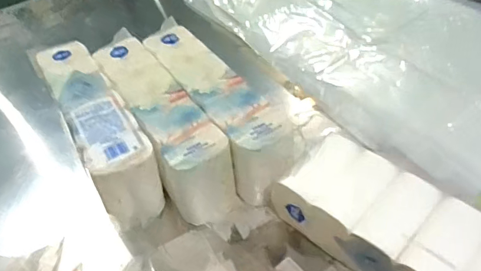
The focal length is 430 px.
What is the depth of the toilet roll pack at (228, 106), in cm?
77.1
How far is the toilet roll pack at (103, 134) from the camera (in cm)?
75.1
